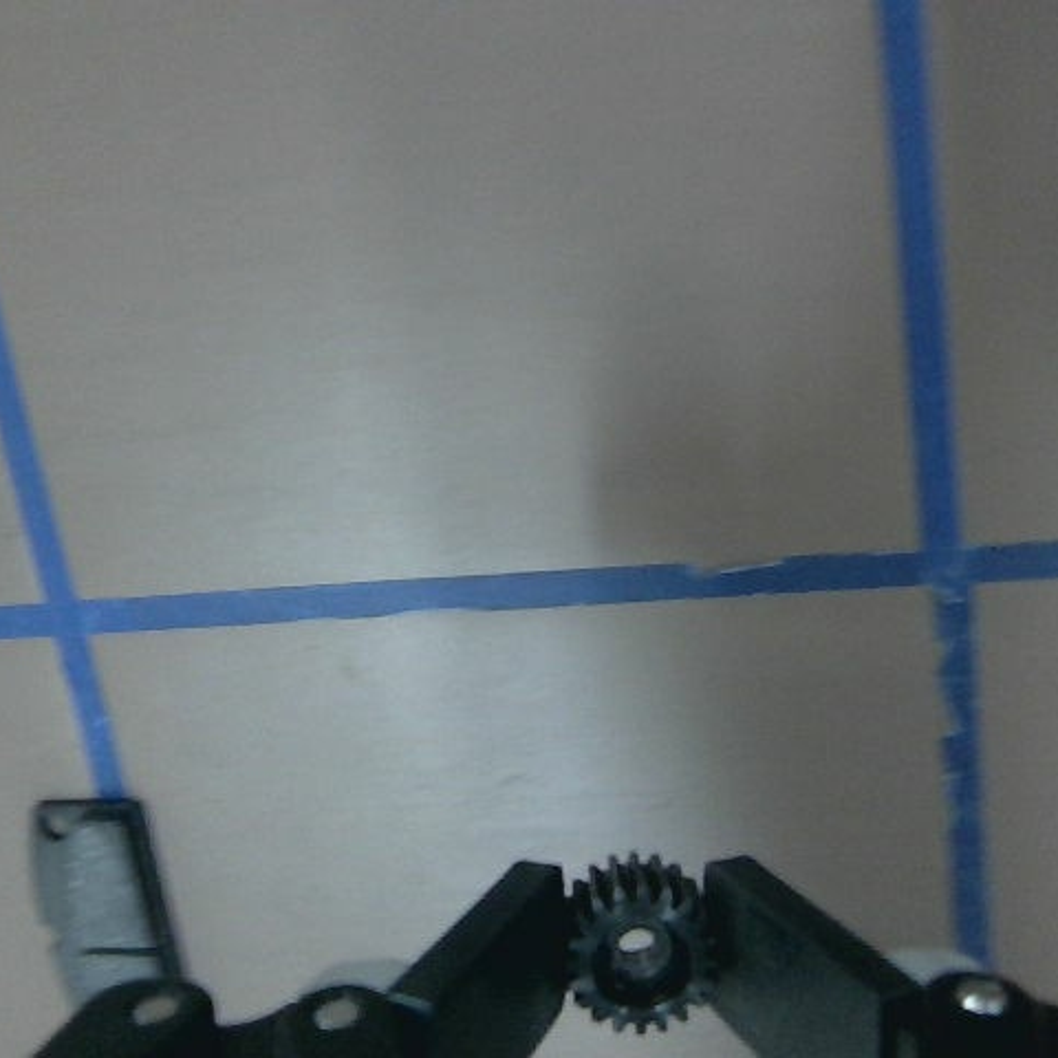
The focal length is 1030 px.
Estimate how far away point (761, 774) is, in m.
0.286
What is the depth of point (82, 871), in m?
0.317
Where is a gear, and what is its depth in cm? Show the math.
Location: (640, 948)
Opposite edges: (569, 947), (708, 939)
Size in the image = √((708 − 569)² + (947 − 939)²) = 139 px
True size ≈ 2.0 cm
Depth = focal length × true size / size in the image = 1030 × 2.0 / 139 = 14.8 cm
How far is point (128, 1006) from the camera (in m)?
0.104
